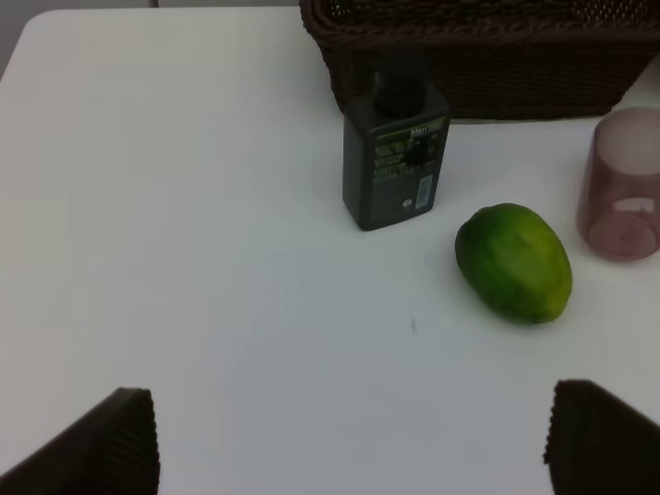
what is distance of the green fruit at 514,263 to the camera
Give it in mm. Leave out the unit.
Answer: 329
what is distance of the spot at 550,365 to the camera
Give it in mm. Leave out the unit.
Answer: 339
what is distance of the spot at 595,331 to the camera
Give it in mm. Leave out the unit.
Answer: 353
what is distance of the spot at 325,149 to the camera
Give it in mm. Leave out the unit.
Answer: 454
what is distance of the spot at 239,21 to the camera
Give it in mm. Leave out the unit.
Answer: 565
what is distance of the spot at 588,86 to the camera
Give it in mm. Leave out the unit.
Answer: 432
